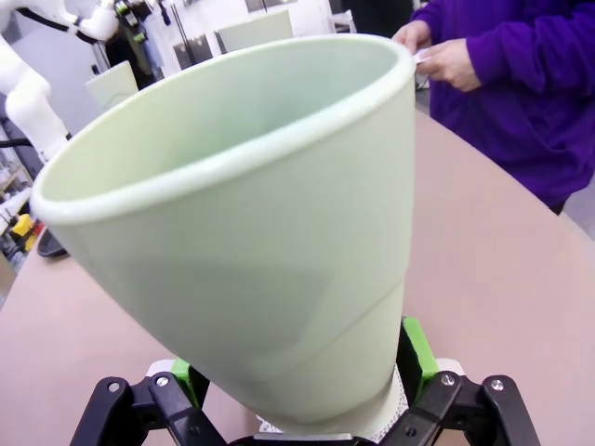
**Question:** How do the point at [568, 95] and the point at [447, 100] compare, which is closer to the camera?
**Answer:** the point at [568, 95]

**Question:** How far back from the lens is the point at [132, 177]?
**Answer:** ~8.5cm

**Question:** What distance separates the point at [275, 155] from the camera?
**Answer:** ~4.3cm

**Question:** Let me know the depth of the point at [334, 13].
**Answer:** ~365.3cm

**Question:** The point at [454, 253] or the point at [489, 50], farther from camera?
**Answer:** the point at [489, 50]

